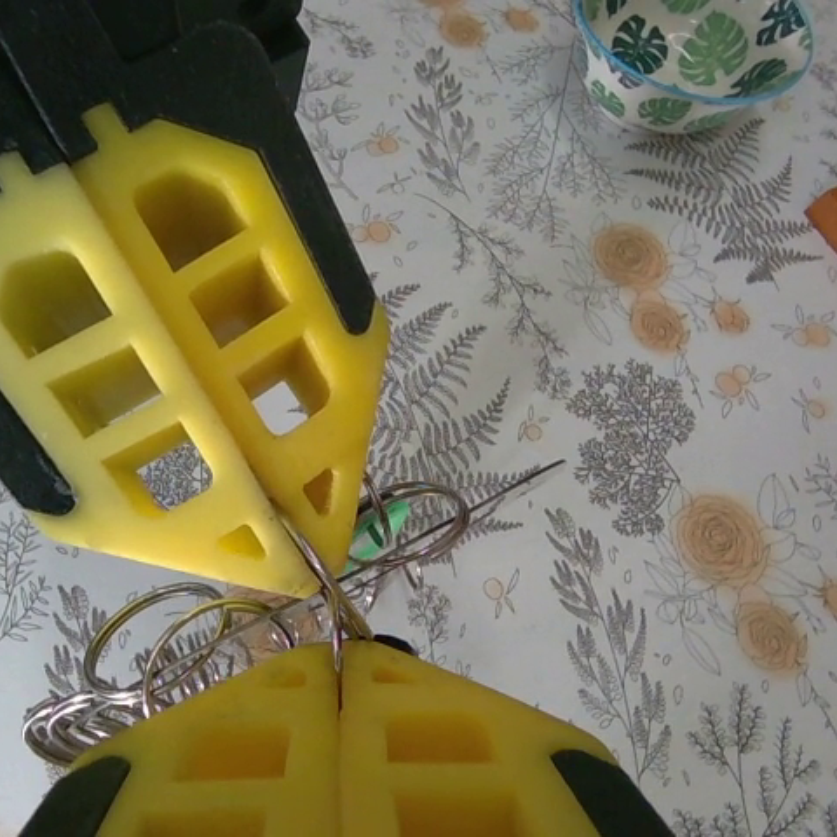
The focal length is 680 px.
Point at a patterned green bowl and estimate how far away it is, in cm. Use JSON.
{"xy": [675, 65], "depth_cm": 38.9}
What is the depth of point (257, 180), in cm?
8.2
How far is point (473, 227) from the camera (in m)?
0.348
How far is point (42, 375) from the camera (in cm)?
7.7
